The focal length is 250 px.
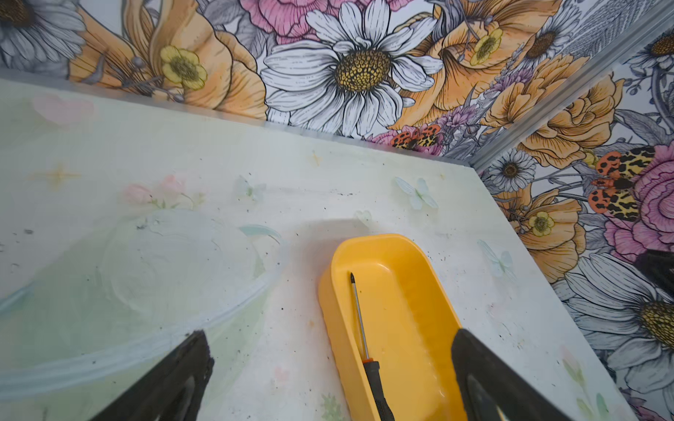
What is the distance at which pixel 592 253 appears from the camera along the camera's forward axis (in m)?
0.643

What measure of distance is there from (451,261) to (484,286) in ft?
0.291

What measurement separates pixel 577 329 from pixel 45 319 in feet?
3.013

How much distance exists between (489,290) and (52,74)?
2.593 ft

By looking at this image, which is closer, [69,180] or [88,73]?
[69,180]

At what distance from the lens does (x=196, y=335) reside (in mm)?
89

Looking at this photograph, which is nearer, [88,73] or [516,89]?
[88,73]

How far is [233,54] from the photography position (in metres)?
0.367

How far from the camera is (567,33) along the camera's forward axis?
52.6 cm

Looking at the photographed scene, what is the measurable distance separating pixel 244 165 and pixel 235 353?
9.52 inches

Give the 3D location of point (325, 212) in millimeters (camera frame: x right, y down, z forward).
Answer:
(-19, 3, 407)

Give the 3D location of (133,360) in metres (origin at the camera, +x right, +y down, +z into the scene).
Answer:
(-0.179, 0.123, 0.216)

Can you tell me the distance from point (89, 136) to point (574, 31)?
0.881 metres

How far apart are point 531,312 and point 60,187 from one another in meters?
0.799

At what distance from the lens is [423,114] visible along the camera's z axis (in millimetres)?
600

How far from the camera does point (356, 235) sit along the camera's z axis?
0.413m

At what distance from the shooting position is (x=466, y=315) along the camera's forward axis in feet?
1.449

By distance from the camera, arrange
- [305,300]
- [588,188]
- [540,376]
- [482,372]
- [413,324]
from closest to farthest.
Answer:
[482,372], [305,300], [413,324], [540,376], [588,188]

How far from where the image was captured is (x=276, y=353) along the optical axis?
0.269 meters

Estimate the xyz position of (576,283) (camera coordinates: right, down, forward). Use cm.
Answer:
(63.4, 18.0, 67.1)

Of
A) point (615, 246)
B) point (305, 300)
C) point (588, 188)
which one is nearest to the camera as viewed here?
point (305, 300)

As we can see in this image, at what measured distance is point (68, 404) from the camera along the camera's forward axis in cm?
18.7

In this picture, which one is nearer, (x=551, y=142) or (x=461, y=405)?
(x=461, y=405)
